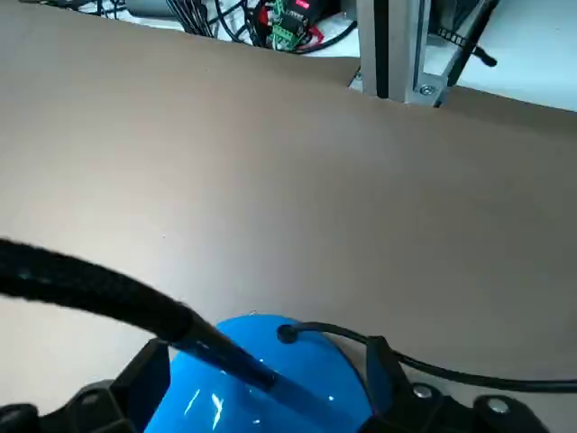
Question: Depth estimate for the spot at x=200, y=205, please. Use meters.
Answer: 0.293 m

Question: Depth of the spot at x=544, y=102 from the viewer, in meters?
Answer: 0.270 m

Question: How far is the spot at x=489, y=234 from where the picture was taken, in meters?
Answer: 0.224 m

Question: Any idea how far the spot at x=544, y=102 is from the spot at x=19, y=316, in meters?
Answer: 0.451 m

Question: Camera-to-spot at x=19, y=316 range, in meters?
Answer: 0.281 m

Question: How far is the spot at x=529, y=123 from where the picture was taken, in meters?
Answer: 0.256 m

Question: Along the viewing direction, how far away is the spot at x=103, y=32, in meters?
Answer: 0.484 m

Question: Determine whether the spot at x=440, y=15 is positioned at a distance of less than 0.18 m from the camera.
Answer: No

